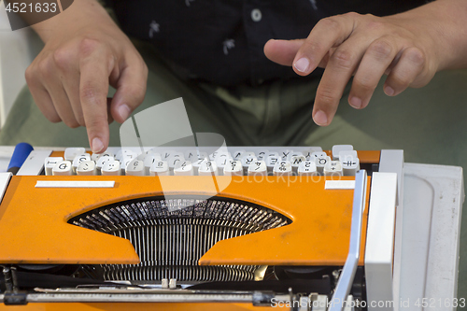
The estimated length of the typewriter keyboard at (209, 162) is 0.27 meters.
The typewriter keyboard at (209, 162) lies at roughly 0.57 meters from the camera.
